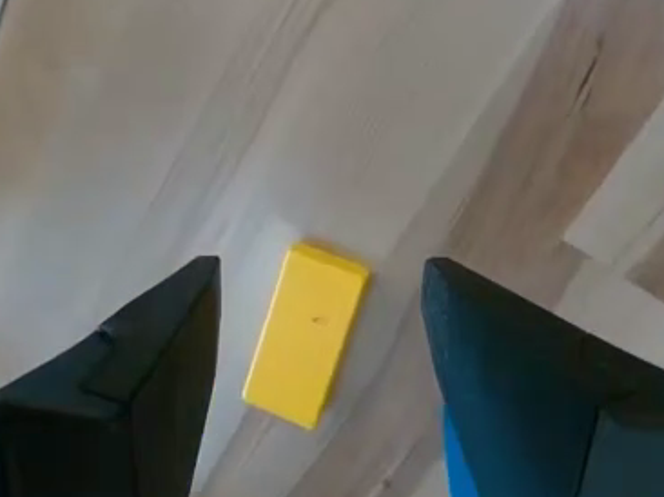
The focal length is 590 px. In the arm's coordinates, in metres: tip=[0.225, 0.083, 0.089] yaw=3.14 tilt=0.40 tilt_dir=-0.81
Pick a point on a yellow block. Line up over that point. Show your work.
Yellow block: at (323, 278)
Spot straight below the gripper: (390, 220)
Gap right in the image ≈ -0.021 m
Gap up in the image ≈ -0.019 m
Image right, in the arm's axes = (cos(yaw), sin(yaw)) = (cos(3.14), sin(3.14)) = (-1.000, 0.002)
Image up, in the arm's axes = (-sin(yaw), cos(yaw)) = (-0.002, -1.000)
Move = gap right * image right + gap up * image up = -0.021 * (-1.000, 0.002) + (-0.019) * (-0.002, -1.000) = (0.021, 0.019) m
Goal = tip + move = (0.225, 0.083) + (0.021, 0.019) = (0.246, 0.102) m
Distance to move = sqrt(0.021^2 + 0.019^2) = 0.028 m
Lined up to begin with (within 0.02 m)? 0.028 >= 0.02, so no
